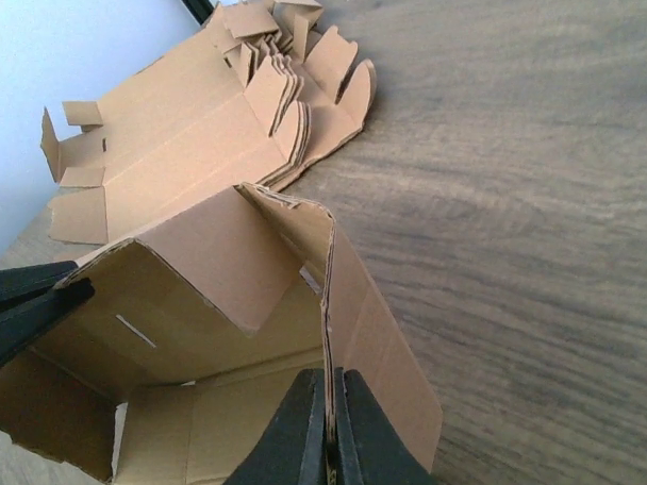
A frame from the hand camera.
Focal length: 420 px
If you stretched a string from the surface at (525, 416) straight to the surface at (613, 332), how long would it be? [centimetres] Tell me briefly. Measured in 3D, the distance from the surface at (525, 416) to the surface at (613, 332) is 4.9 cm.
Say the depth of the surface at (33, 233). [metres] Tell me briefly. The surface at (33, 233) sits 0.526 m from the camera.
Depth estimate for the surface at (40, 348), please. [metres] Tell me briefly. Along the camera's viewing axis, the surface at (40, 348) is 0.181 m out.
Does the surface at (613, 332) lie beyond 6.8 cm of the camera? Yes
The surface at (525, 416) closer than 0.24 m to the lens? Yes
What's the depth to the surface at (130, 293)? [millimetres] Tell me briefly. The estimated depth of the surface at (130, 293) from the camera is 162 mm.
